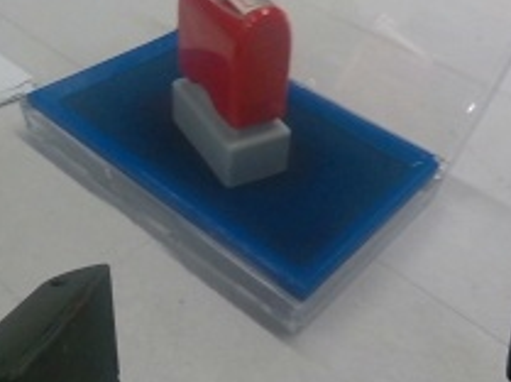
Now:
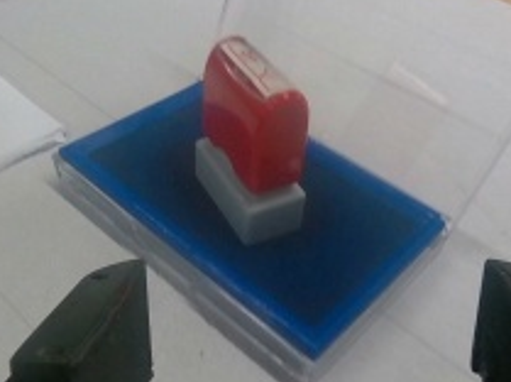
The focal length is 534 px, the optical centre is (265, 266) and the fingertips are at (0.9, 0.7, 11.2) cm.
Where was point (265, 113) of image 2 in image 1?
[243, 33]
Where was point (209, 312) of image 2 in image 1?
[188, 259]
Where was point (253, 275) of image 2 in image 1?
[236, 218]
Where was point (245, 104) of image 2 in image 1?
[221, 27]
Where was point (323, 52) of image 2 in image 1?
[306, 3]
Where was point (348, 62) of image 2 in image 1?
[331, 12]
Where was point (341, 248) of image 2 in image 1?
[328, 190]
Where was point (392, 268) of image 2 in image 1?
[383, 209]
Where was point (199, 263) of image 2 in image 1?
[178, 206]
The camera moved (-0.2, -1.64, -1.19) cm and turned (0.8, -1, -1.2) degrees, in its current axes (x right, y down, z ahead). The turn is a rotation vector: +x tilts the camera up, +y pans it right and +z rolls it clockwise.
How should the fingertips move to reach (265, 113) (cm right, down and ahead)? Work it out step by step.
In image 1: (243, 33)
Lens distortion: small
With the camera's turn undone = (243, 33) rotated by (-0.8, 1, 1.2) degrees = (257, 42)
Shift in y = 42 - 113 = -71 px
Pixels from centre = 42 - 266 = -224 px
Depth = (focal length · move down - pixels from centre · move ahead) / shift = (534 · (-1.64) - (-224) · (-1.19)) / (-71) = (-875.76 - 266.56) / (-71) = -1142.32 / (-71) = 16.1 cm
Right of the camera = (x - centre x) · depth / focal length = (265 - 265) · 16.1 / 534 = 0.0 cm
Down from the camera = (y - centre y) · depth / focal length = (113 - 266) · 16.1 / 534 = -4.6 cm
Offset = (right, down, depth) - fingertips = (0.0, -4.6, 16.1) - (0.9, 0.7, 11.2) = (-0.9, -5.3, 4.9) cm
Would closing now pinch that exact spot? no
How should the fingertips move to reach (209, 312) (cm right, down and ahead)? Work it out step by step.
In image 1: (188, 259)
Lens distortion: small
With the camera's turn undone = (188, 259) rotated by (-0.8, 1, 1.2) degrees = (198, 265)
Shift in y = 265 - 312 = -47 px
Pixels from centre = 265 - 266 = -1 px
Depth = (focal length · move down - pixels from centre · move ahead) / shift = (534 · (-1.64) - (-1) · (-1.19)) / (-47) = (-875.76 - 1.19) / (-47) = -876.95 / (-47) = 18.7 cm
Right of the camera = (x - centre x) · depth / focal length = (209 - 265) · 18.7 / 534 = -2.0 cm
Down from the camera = (y - centre y) · depth / focal length = (312 - 266) · 18.7 / 534 = 1.6 cm
Offset = (right, down, depth) - fingertips = (-2.0, 1.6, 18.7) - (0.9, 0.7, 11.2) = (-2.9, 0.9, 7.5) cm
Would closing now pinch that exact spot? no
